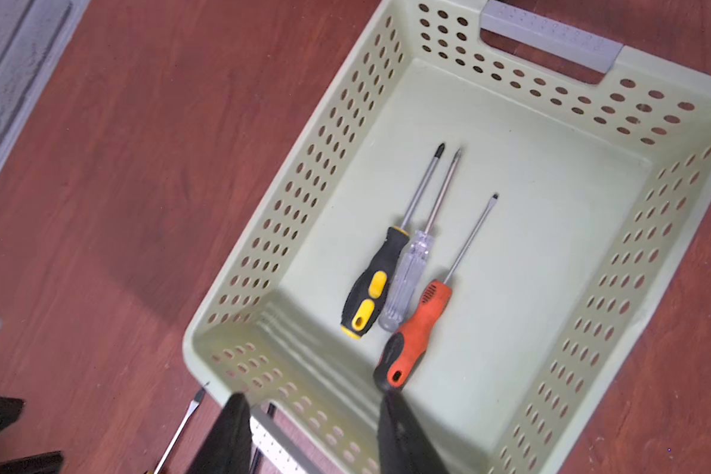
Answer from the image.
> Would the gripper have to move left or right to meet the flat-blade screwdriver located at (414, 260)?
I'd say right.
> Distance from the jaw tips to the flat-blade screwdriver located at (414, 260) along the approach axis?
19.3 cm ahead.
